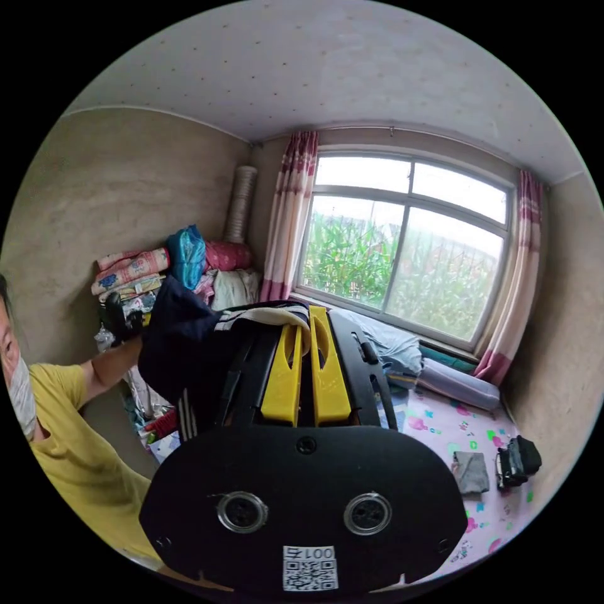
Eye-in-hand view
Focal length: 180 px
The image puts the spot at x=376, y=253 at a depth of 1.98 m.
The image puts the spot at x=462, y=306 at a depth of 1.59 m.
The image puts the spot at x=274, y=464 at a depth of 0.04 m.
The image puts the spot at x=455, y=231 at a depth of 1.44 m.
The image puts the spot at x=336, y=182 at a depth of 1.94 m.
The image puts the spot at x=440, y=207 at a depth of 1.43 m.
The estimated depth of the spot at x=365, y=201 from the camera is 1.86 m.
